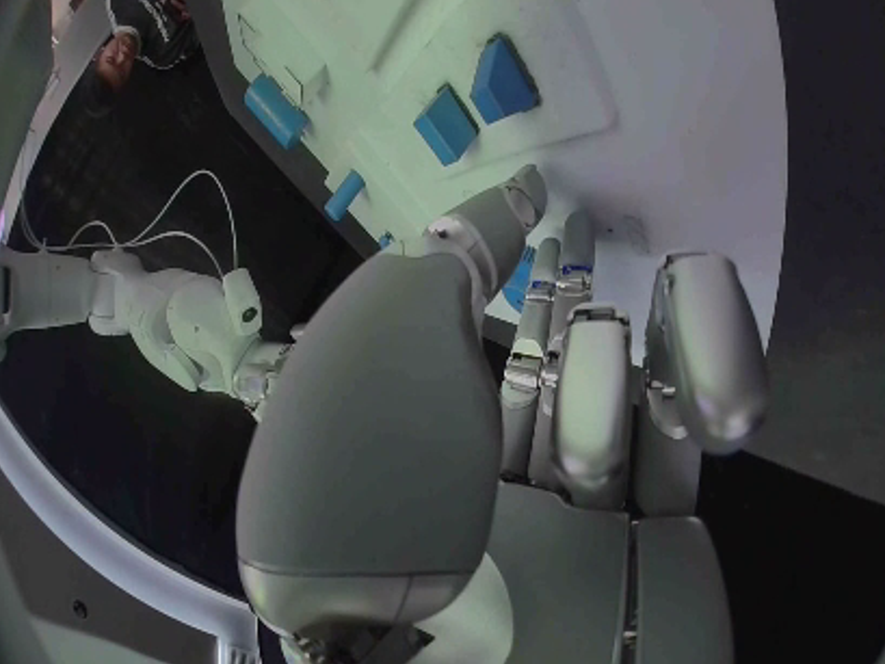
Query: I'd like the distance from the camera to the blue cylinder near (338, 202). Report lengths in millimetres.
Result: about 223 millimetres
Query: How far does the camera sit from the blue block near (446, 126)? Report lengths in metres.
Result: about 0.11 metres
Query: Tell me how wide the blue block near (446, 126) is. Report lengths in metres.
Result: about 0.02 metres
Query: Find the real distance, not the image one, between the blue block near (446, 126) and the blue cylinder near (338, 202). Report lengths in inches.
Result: about 6 inches
